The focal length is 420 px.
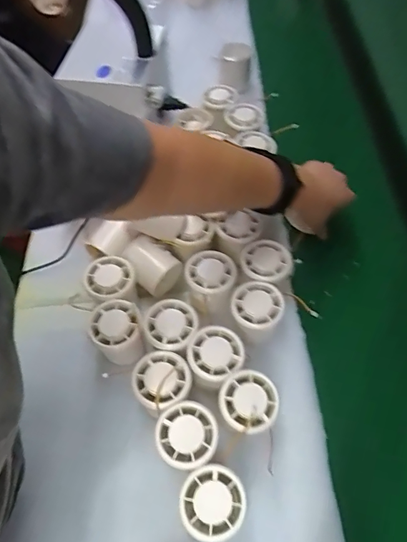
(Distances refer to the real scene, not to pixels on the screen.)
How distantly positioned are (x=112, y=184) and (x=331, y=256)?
375 mm

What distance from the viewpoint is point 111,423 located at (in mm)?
422

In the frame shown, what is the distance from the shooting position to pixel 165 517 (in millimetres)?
388

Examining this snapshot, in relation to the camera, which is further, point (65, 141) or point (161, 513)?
point (161, 513)

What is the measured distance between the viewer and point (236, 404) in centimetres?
38.1

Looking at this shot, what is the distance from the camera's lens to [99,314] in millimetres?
436

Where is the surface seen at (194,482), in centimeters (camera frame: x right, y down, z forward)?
(-0.8, 18.0, 35.1)

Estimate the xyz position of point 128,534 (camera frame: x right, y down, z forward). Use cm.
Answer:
(-6.9, 24.5, 38.3)

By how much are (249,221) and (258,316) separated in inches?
4.98

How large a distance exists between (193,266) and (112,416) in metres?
0.180

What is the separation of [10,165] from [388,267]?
0.464 meters

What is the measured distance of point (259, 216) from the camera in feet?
1.661

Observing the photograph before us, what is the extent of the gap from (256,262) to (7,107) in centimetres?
32.2

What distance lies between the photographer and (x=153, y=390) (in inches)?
15.48

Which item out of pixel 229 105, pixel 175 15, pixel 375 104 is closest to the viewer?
pixel 229 105

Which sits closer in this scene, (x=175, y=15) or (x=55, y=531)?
(x=55, y=531)

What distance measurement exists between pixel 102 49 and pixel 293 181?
615 mm

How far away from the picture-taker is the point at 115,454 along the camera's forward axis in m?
0.411

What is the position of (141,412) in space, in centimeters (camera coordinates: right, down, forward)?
(-6.4, 14.6, 42.7)

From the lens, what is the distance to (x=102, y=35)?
0.803 m

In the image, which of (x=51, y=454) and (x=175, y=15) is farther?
(x=175, y=15)

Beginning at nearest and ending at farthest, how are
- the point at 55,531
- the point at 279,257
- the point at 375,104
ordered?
the point at 55,531
the point at 279,257
the point at 375,104

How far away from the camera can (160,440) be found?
0.367 meters
